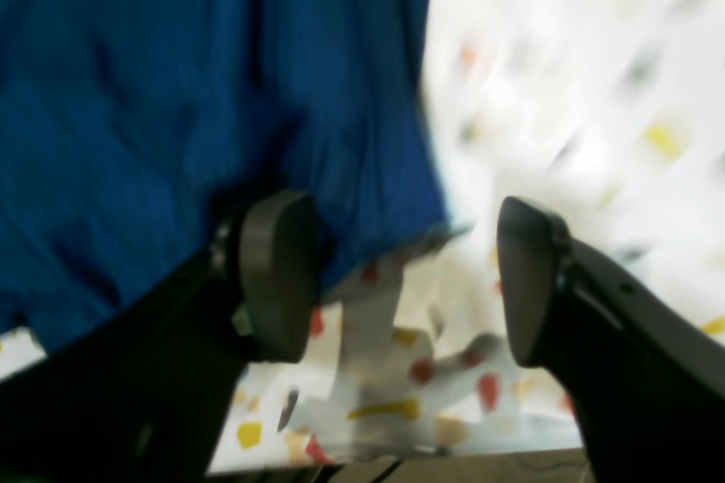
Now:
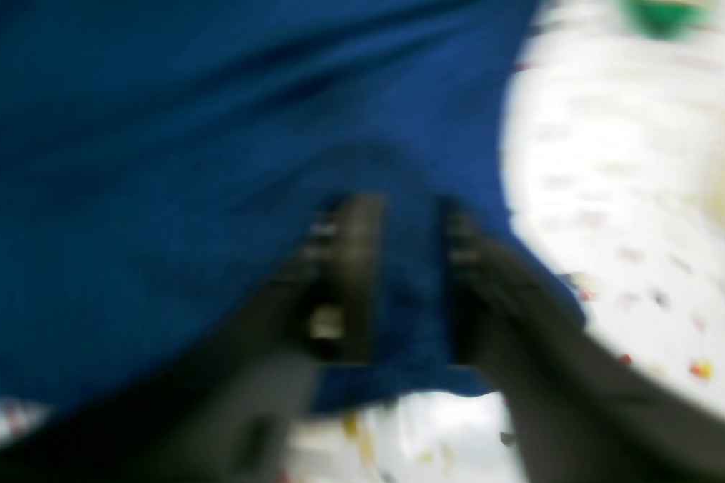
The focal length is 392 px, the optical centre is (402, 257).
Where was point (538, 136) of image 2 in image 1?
out of view
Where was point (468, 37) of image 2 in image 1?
out of view
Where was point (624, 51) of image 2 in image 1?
out of view
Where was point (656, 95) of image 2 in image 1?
out of view
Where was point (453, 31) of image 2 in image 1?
out of view
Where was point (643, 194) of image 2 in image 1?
out of view
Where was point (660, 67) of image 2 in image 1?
out of view
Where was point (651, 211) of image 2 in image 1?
out of view
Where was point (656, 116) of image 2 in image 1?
out of view
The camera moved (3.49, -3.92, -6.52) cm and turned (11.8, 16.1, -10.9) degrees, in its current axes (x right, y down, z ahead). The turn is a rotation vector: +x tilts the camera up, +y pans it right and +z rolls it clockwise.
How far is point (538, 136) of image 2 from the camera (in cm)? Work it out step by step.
Match in image 1: out of view, so can't triangulate
Depth by eye ≈ 19.7 cm
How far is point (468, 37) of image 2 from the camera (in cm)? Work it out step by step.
Match in image 1: out of view, so can't triangulate
Depth by eye ≈ 18.0 cm
